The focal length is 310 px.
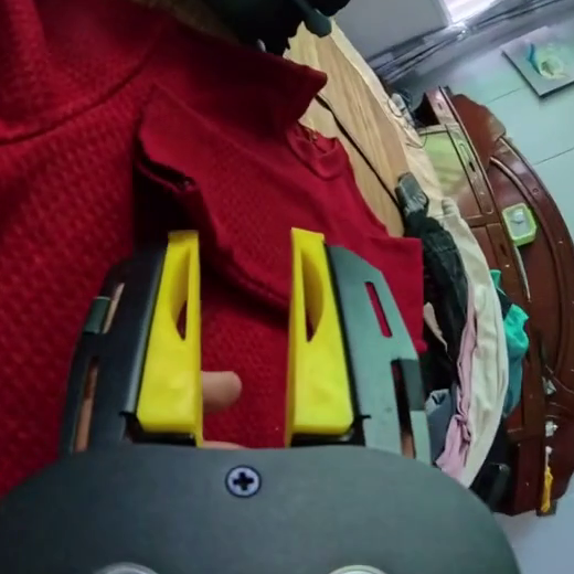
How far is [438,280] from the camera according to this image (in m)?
0.828

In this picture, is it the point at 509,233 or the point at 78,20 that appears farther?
the point at 509,233

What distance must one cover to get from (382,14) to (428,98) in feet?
2.881

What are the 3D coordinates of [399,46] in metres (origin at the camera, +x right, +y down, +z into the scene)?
(1.184, -2.248, 2.340)

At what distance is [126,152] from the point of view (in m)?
0.202

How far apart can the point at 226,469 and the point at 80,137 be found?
223 mm

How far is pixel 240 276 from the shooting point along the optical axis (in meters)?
0.280

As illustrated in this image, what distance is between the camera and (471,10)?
6.366ft

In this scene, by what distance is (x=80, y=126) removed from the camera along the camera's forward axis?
0.550 ft

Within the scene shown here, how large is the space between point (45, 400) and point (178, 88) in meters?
0.294

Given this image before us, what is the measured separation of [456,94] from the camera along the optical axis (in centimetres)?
226.7

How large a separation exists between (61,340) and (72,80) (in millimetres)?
194

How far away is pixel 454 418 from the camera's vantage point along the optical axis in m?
0.771

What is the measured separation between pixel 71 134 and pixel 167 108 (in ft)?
0.349

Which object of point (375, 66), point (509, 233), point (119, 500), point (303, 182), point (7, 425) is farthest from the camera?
point (375, 66)

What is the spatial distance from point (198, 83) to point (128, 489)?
354 millimetres

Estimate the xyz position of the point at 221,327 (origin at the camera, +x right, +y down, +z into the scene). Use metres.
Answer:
(-0.055, 0.035, 0.259)

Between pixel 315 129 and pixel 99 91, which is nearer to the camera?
pixel 99 91

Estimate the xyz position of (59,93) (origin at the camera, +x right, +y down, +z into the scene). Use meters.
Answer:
(-0.158, -0.133, 0.150)

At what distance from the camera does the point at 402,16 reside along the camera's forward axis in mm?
2032

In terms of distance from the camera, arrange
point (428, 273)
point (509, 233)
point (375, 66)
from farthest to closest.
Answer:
1. point (375, 66)
2. point (509, 233)
3. point (428, 273)

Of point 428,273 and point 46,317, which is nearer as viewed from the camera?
point 46,317

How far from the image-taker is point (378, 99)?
1.467m
